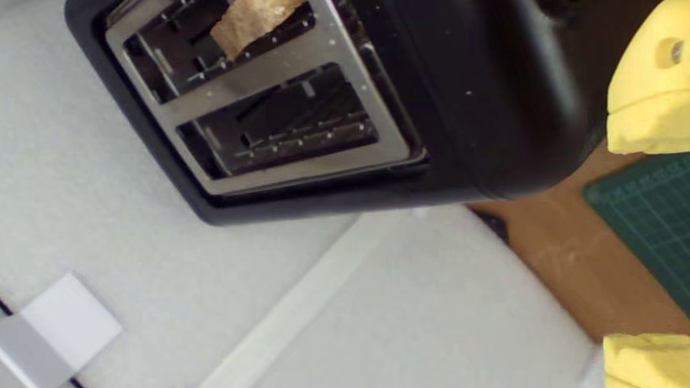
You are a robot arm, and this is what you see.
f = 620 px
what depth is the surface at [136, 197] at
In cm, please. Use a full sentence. The camera sees the surface at [136, 197] at a depth of 58.2 centimeters.
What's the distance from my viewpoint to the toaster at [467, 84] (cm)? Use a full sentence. The camera is separated from the toaster at [467, 84] by 31.3 centimeters.
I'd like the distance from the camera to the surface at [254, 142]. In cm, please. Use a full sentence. The range from the camera to the surface at [254, 142] is 51.7 centimeters.
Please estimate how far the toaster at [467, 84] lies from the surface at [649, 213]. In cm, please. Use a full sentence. As the crow flies, the toaster at [467, 84] to the surface at [649, 213] is 41.2 centimeters.
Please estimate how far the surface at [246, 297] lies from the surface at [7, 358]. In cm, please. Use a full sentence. The segment joining the surface at [246, 297] and the surface at [7, 358] has a length of 21.9 centimeters.
